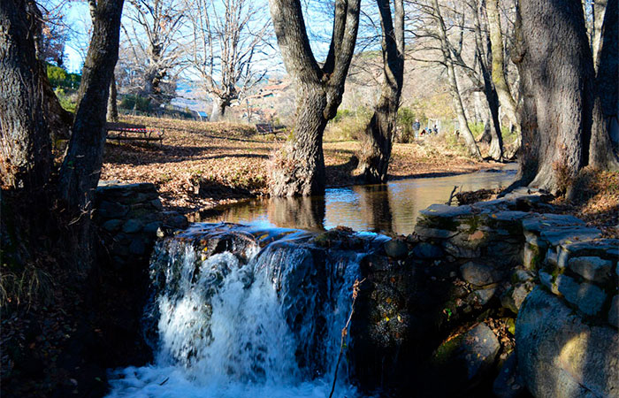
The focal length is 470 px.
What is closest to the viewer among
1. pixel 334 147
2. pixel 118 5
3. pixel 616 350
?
pixel 616 350

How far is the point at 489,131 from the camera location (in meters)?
24.9

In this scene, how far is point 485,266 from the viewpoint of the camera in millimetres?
5207

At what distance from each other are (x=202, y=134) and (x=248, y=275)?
55.4ft

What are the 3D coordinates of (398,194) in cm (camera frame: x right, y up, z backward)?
(219, 12, -1162)

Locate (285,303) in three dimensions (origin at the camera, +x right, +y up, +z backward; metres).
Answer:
(-0.30, -1.29, -5.82)

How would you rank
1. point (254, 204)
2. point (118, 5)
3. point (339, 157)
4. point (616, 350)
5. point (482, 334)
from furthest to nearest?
point (339, 157), point (254, 204), point (118, 5), point (482, 334), point (616, 350)

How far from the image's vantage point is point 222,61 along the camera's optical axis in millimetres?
32031

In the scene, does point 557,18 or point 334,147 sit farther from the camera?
point 334,147

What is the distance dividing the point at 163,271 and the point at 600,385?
17.9 feet

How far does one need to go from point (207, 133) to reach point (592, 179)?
18.9 meters

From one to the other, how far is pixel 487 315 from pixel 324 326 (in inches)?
72.9

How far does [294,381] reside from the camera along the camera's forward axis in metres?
5.56

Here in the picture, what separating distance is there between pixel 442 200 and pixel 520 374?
5979 millimetres

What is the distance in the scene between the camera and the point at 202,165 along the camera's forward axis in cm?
1304

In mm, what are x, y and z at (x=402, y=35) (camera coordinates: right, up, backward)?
(3011, 5266, -15203)

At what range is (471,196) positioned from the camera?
8.28 m

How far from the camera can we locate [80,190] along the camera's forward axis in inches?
243

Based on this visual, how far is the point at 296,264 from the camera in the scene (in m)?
5.82

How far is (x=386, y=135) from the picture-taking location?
1448 cm

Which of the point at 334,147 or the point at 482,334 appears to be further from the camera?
the point at 334,147

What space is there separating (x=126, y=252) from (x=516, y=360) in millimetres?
5446

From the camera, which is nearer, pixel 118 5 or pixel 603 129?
pixel 118 5
